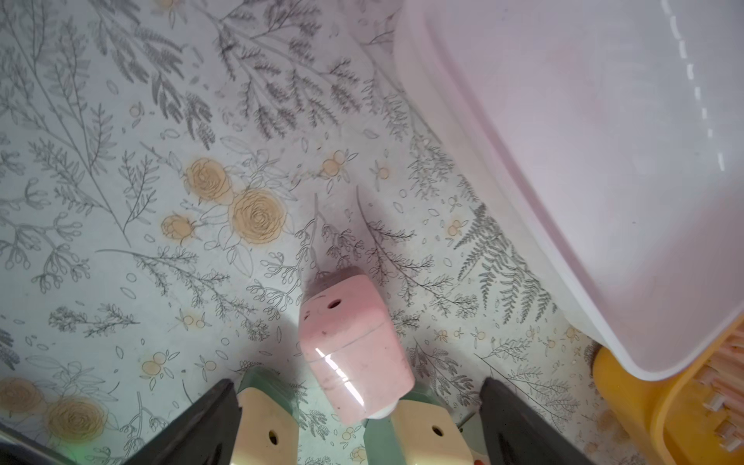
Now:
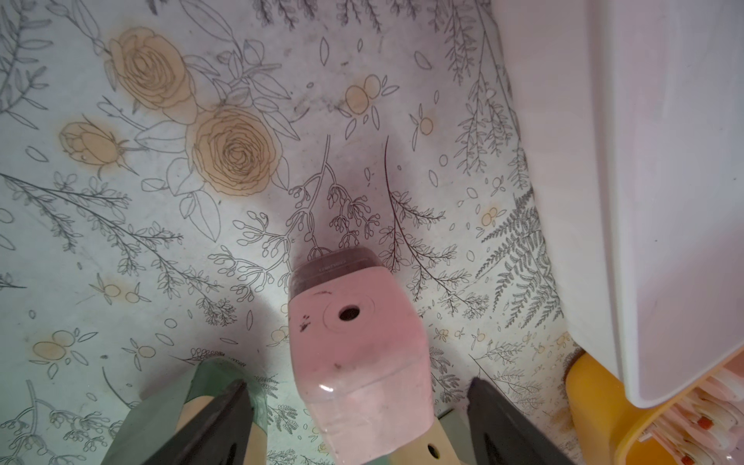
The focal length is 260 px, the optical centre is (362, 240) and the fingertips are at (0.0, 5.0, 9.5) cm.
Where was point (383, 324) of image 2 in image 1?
[353, 304]
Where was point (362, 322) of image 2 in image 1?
[341, 306]
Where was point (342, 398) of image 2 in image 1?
[330, 357]
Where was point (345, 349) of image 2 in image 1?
[329, 323]
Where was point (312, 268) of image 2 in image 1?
[318, 287]
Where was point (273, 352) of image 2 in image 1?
[299, 361]
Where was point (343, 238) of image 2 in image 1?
[338, 262]
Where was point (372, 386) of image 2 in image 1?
[350, 346]
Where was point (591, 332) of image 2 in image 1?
[574, 314]
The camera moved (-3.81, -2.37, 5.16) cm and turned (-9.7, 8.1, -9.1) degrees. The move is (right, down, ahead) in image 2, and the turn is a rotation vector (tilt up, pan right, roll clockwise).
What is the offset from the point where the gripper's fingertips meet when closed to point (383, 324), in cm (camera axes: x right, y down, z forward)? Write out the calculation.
Same point in image 1: (353, 304)
Lens distortion: small
With the camera's turn undone = (353, 304) rotated by (9.7, -8.1, 9.1) degrees = (310, 254)
Parallax in x = 310 - 383 = -73 px
Pixels from centre = 310 - 362 = -52 px
Depth = (focal length × move right - pixels from centre × move ahead) / parallax = (260 × (-3.81) - (-52) × 5.16) / (-73) = (-990.6 - (-268.32)) / (-73) = -722.28 / (-73) = 9.9 cm
Right of the camera ≈ 0.8 cm
Down from the camera ≈ 3.0 cm
From the fingertips = (right, down, depth) - fingertips = (0.8, 3.0, 9.9) - (0.0, 5.0, 9.5) = (0.8, -2.0, 0.4) cm
Would closing now pinch that exact spot? maybe
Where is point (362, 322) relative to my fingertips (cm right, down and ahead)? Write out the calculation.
Same point in image 1: (341, 306)
Lens distortion: small
With the camera's turn undone = (341, 306) rotated by (9.7, -8.1, 9.1) degrees = (298, 255)
Parallax in y = 255 - 322 = -67 px
Pixels from centre = 255 - 240 = 15 px
Depth = (focal length × move down - pixels from centre × move ahead) / parallax = (260 × (-2.37) - 15 × 5.16) / (-67) = (-616.2 - 77.4) / (-67) = -693.6 / (-67) = 10.4 cm
Right of the camera ≈ 0.0 cm
Down from the camera ≈ 3.0 cm
From the fingertips = (right, down, depth) - fingertips = (0.0, 3.0, 10.4) - (0.0, 5.0, 9.5) = (0.0, -2.0, 0.9) cm
Would closing now pinch that exact spot? no
